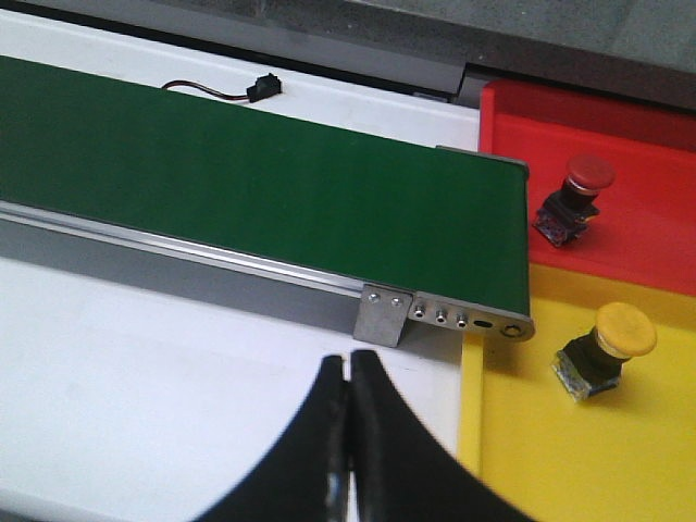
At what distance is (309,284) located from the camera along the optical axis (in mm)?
359

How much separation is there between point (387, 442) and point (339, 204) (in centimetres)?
31.6

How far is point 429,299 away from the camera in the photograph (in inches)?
13.54

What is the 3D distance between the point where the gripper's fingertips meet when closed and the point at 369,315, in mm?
254

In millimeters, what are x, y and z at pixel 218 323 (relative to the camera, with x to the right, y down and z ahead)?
(-100, 55, 399)

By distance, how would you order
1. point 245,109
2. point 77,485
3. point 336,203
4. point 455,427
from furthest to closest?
point 245,109 → point 336,203 → point 455,427 → point 77,485

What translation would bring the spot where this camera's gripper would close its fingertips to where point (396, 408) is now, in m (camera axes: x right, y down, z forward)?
(0.007, -0.005, -0.029)

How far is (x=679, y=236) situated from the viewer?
1.621 ft

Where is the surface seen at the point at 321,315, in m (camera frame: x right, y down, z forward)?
(-0.023, 0.051, 0.412)

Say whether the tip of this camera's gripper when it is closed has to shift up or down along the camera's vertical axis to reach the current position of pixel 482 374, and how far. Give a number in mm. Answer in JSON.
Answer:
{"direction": "down", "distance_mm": 52}

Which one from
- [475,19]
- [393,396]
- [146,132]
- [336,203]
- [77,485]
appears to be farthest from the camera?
[475,19]

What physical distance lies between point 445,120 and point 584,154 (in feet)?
0.592

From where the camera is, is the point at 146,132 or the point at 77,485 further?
the point at 146,132

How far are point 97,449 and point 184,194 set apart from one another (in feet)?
0.575

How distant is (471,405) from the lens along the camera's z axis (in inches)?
13.65

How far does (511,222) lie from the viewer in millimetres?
393

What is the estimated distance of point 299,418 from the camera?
87mm

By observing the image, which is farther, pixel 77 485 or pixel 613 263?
pixel 613 263

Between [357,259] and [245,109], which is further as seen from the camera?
[245,109]

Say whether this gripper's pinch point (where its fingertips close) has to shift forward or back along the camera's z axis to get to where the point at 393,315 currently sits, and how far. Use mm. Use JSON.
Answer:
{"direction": "forward", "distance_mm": 248}

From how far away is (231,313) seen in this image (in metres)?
0.406

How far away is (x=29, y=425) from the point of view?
340mm

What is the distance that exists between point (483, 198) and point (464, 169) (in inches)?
1.30

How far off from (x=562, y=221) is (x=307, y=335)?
236 millimetres

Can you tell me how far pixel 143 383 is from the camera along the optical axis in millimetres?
365

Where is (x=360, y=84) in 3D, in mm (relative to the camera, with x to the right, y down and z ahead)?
(11, -190, 614)

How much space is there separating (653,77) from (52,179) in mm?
529
